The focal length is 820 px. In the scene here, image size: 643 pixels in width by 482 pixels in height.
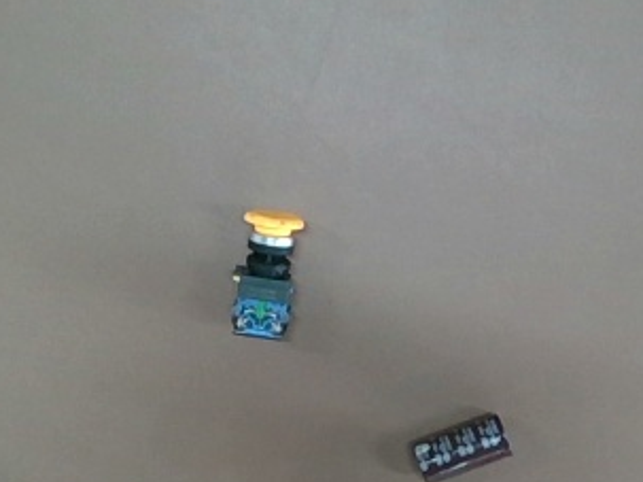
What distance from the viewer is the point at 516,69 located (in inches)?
20.92

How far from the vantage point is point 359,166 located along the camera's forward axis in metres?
0.542

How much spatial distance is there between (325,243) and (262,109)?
9.7 centimetres

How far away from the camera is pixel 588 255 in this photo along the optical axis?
1.775 feet

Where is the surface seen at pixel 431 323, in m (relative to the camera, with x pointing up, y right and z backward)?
(-0.056, 0.075, -0.550)

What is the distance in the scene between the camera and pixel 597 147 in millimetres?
534

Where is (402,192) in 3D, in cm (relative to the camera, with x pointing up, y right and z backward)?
(3.2, 5.3, -54.3)

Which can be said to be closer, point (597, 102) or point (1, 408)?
point (597, 102)

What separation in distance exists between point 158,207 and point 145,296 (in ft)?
0.200

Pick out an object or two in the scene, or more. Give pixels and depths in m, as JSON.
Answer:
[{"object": "orange-capped button", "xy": [266, 281], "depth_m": 0.525}, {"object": "dark cylindrical capacitor", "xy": [465, 449], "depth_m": 0.535}]

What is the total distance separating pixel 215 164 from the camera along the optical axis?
54.7 centimetres

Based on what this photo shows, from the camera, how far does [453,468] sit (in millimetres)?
536

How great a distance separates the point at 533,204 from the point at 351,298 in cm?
13.6

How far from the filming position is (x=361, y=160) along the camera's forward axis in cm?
54.2

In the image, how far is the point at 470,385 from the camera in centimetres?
55.3

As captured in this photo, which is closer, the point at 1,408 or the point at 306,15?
the point at 306,15

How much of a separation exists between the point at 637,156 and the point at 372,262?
188mm
